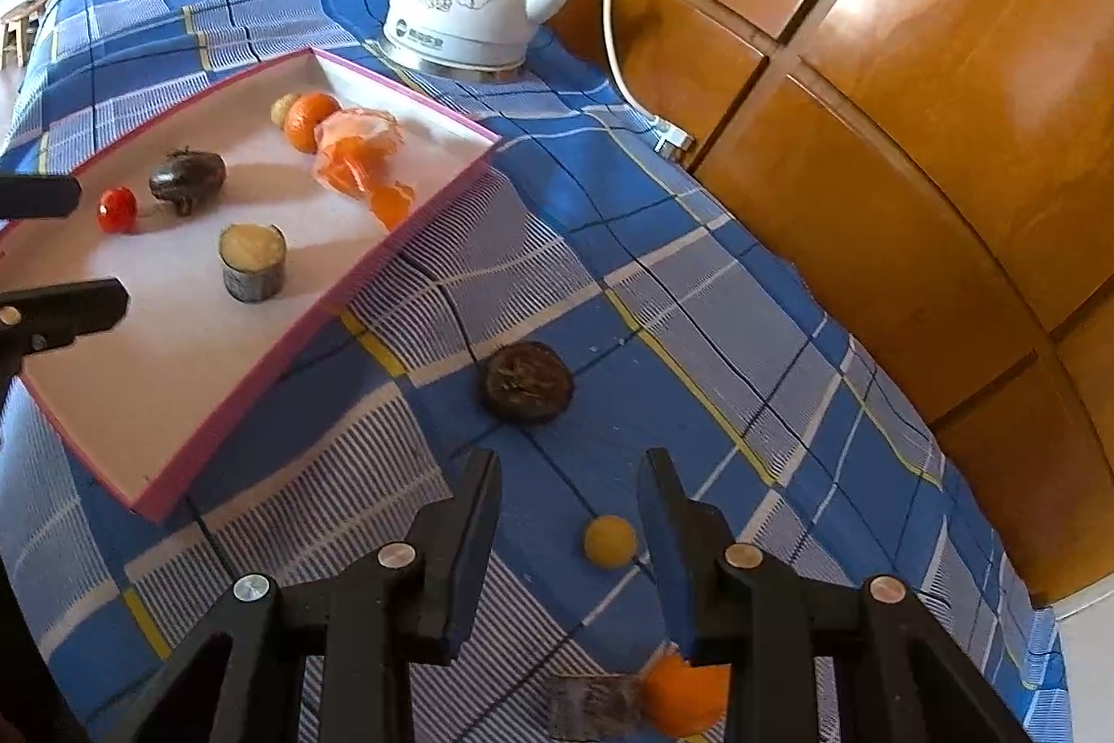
Query: If you cut out the small yellow fruit near (x=608, y=539) and the orange fruit near (x=313, y=108) and pasted them in a row reversing their left-to-right order, which would be leftmost, the orange fruit near (x=313, y=108) or the small yellow fruit near (x=608, y=539)?
Result: the small yellow fruit
Query: If a robot told to pick up whichever of the small yellow fruit near (x=608, y=539) or the orange fruit near (x=313, y=108) is on the right grabbed the wrong one, which did it grab?
Result: the orange fruit
